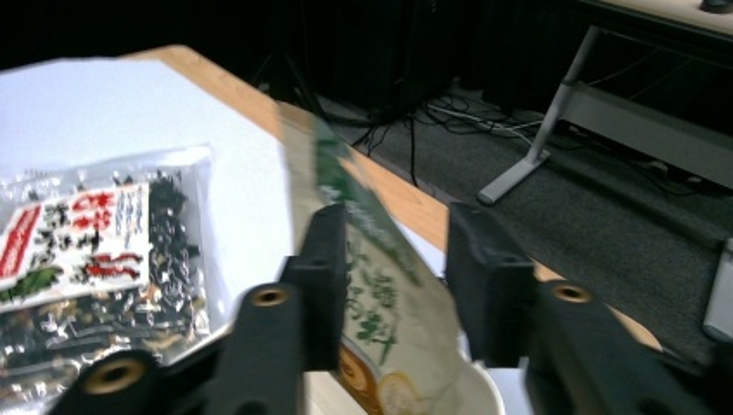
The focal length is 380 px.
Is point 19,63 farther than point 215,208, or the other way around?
point 19,63

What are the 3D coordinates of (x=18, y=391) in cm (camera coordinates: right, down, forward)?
(-19.7, 10.5, 21.3)

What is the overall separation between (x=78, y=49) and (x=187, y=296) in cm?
131.5

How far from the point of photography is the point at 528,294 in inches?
2.88

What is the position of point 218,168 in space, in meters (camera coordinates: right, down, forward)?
(-0.157, -0.041, 0.400)

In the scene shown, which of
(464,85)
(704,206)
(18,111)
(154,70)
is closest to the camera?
(18,111)

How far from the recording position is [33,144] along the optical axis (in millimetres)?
400

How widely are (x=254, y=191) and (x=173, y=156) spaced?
0.311 ft

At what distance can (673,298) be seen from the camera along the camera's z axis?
120.9 centimetres

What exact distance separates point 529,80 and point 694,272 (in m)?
1.08

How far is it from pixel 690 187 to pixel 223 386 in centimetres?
217.5

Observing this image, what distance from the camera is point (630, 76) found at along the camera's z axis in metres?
1.46

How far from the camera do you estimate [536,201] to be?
4.895 ft

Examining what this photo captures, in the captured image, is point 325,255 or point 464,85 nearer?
point 325,255

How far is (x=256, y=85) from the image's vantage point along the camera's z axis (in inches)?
62.20

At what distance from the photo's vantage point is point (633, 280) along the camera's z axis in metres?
1.24

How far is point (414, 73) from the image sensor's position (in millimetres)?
1653
